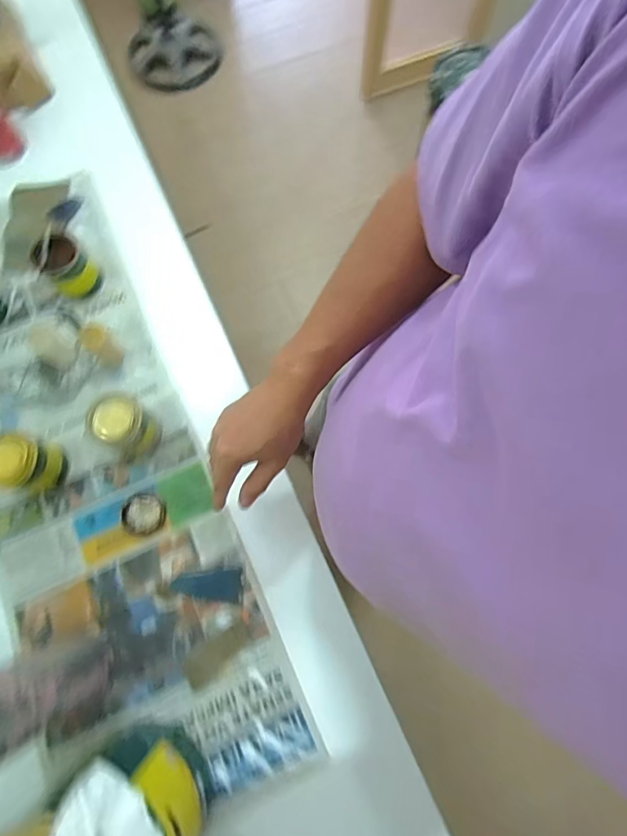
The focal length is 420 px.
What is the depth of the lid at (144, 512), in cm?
58.7
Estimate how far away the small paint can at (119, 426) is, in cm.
57.5
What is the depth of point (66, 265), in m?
0.61
